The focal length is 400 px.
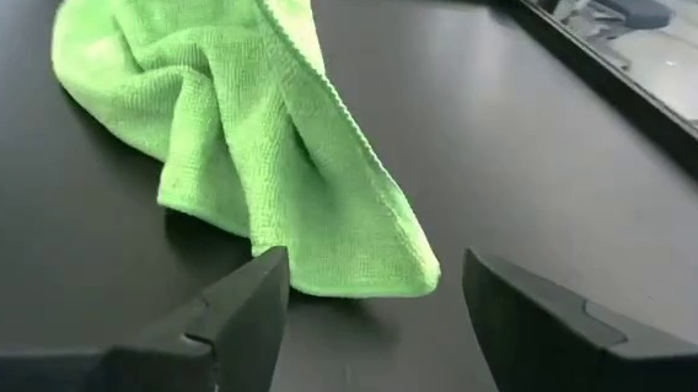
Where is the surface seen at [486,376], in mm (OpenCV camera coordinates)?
(58, 77, 170)

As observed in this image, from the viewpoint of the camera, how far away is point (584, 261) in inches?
9.20

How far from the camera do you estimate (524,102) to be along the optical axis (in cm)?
36.8

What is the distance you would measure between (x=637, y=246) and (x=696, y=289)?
0.036 meters

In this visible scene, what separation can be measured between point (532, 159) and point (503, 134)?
32 millimetres

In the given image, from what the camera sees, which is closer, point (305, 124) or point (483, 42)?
point (305, 124)

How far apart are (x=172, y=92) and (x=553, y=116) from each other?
317 millimetres

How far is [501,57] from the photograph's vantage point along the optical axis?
431 mm

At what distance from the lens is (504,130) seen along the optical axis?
0.327 metres

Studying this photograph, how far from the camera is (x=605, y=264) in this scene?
0.235 metres

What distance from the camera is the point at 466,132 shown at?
0.315 metres

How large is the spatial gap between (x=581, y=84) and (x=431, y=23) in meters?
0.176

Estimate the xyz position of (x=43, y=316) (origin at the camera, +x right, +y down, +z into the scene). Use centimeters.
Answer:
(-11.8, 4.7, 15.0)

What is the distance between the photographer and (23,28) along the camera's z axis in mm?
293

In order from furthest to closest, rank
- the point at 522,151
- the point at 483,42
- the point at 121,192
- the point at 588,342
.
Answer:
the point at 483,42
the point at 522,151
the point at 121,192
the point at 588,342

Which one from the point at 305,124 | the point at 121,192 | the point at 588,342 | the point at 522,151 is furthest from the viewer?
the point at 522,151

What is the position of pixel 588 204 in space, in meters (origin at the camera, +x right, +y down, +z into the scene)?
(0.164, 0.006, 0.276)

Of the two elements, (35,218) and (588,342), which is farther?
(35,218)

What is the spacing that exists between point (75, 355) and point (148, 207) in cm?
18.0

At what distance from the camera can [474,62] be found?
1.355 feet

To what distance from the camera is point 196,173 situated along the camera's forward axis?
0.168m

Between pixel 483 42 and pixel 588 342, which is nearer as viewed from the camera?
pixel 588 342
